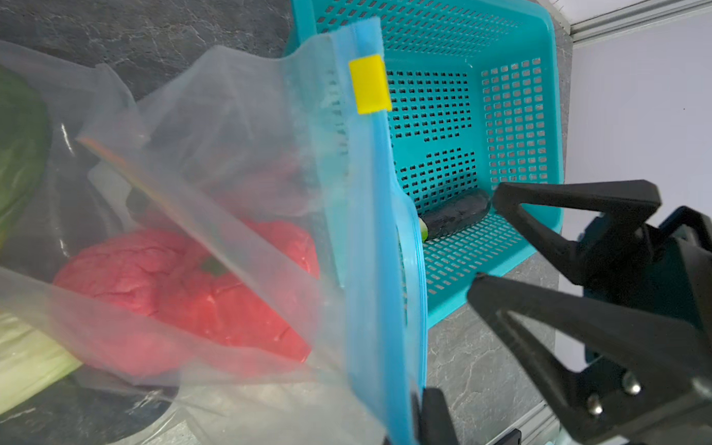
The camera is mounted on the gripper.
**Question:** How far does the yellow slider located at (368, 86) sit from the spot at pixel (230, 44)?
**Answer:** about 242 mm

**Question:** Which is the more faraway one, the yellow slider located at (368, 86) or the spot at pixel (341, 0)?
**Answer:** the spot at pixel (341, 0)

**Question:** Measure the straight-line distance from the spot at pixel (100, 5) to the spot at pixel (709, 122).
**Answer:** about 824 mm

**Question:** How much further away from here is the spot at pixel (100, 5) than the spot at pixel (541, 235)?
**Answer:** about 62 mm

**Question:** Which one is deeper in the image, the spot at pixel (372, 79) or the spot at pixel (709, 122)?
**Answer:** the spot at pixel (709, 122)

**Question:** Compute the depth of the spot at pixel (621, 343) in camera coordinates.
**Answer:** about 105 mm

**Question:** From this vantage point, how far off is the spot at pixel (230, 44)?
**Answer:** about 287 mm

